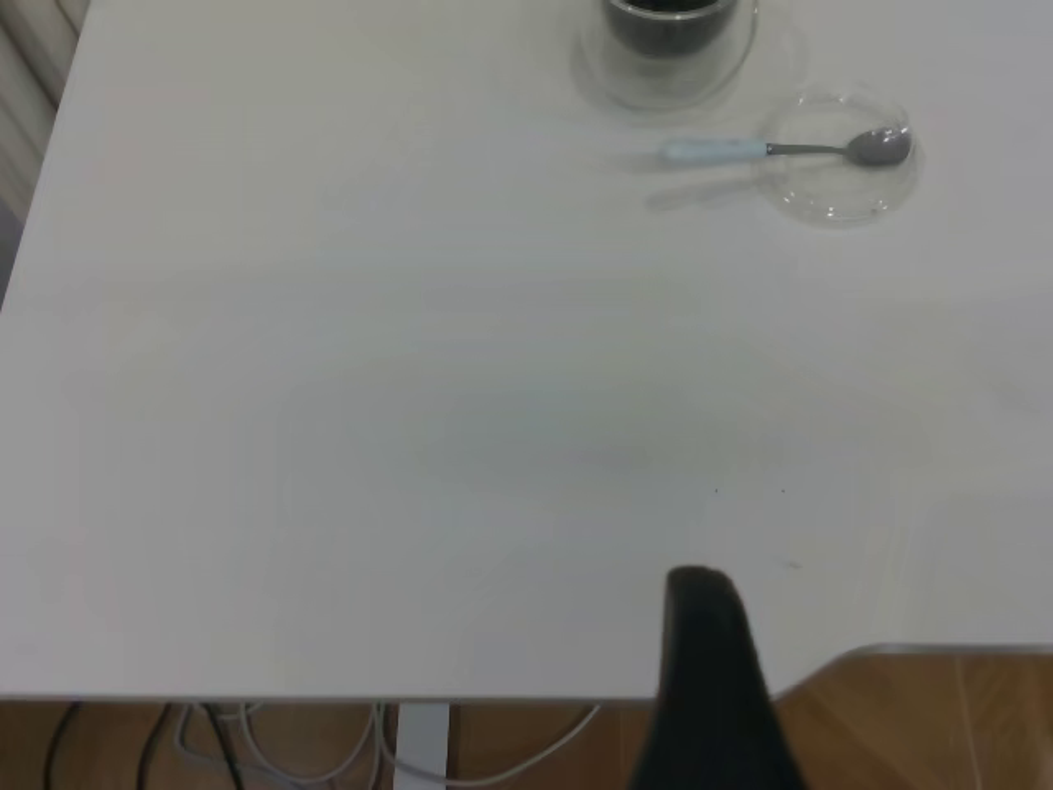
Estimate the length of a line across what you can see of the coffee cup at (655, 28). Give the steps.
True size: about 5.7 cm
Edge pixels: (614, 28), (721, 28)
Size in pixels = 721 - 614 = 107 px
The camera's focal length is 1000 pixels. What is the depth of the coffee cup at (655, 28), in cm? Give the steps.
Distance = focal length * true size / size in pixels = 1000 * 5.7 / 107 = 53.3 cm
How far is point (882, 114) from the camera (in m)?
0.57
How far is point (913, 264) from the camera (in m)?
0.53
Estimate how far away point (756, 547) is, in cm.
46.8
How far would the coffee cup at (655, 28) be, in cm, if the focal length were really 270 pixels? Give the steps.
Distance = focal length * true size / size in pixels = 270 * 5.7 / 107 = 14.4 cm
